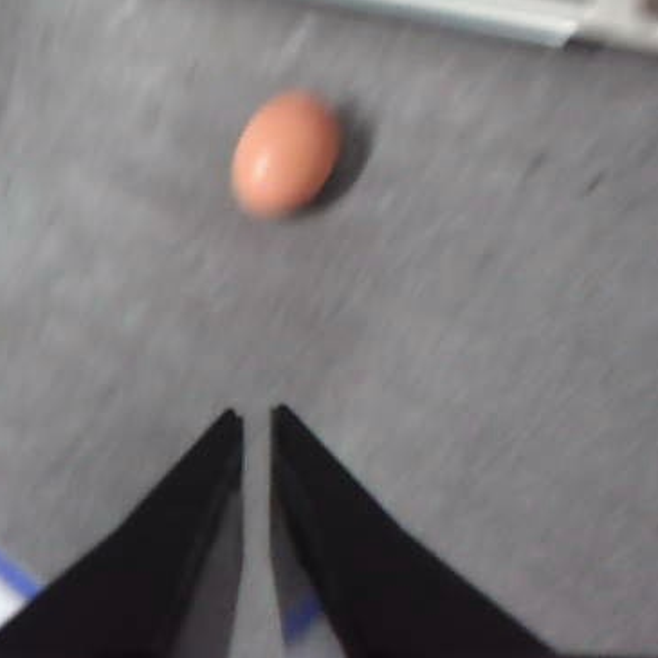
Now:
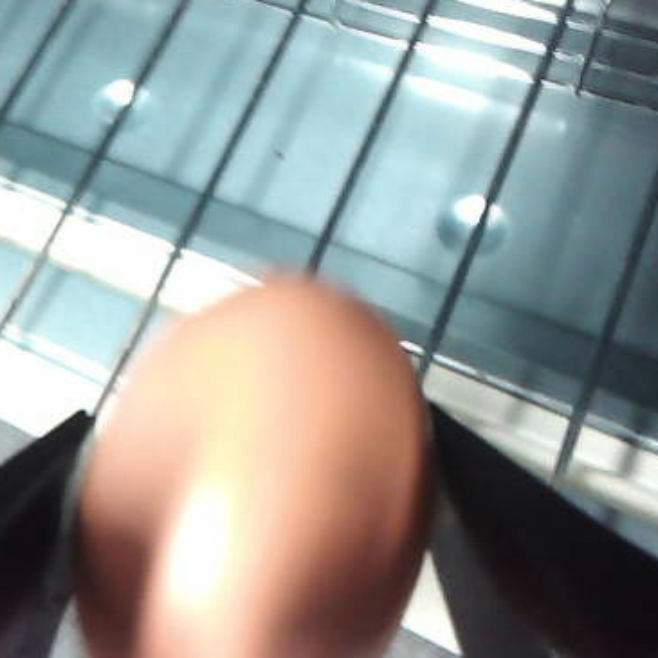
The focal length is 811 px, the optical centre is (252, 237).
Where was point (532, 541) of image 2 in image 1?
on the gripper
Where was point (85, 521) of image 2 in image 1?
on the gripper
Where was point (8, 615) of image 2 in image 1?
on the gripper
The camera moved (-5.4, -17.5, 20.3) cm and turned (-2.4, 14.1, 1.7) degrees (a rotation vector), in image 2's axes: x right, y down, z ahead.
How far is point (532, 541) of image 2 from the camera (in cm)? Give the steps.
Match in image 1: it moves with the camera, so can't triangulate
Depth by eye ≈ 8.2 cm
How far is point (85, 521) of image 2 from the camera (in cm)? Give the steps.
Match in image 1: it moves with the camera, so can't triangulate
Depth by eye ≈ 9.8 cm
